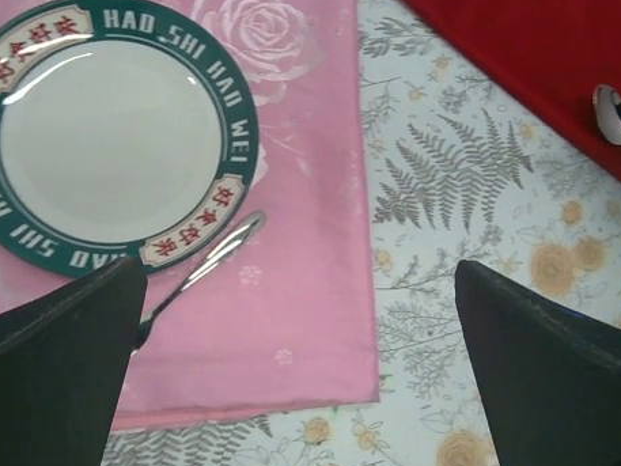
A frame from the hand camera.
1. From where this photo was taken, how far away is the spot at (252, 398)?
14.6 in
2. Does the camera see the spot at (510, 102) at a greater distance than the spot at (336, 423)?
yes
3. How far from the camera would you say the green-rimmed plate at (103, 135) is?
14.4 in
4. Find the depth of the spot at (440, 417).
16.2 in
5. For the log: distance between the green-rimmed plate at (103, 135) and the spot at (252, 398)?
8.2 in
6. Report the depth value at the spot at (394, 404).
15.9 in
7. Depth of the spot at (326, 83) from the viewer?
16.3 in
8. Work out how far the spot at (265, 273) is from the camera's viewpoint.
15.2 in
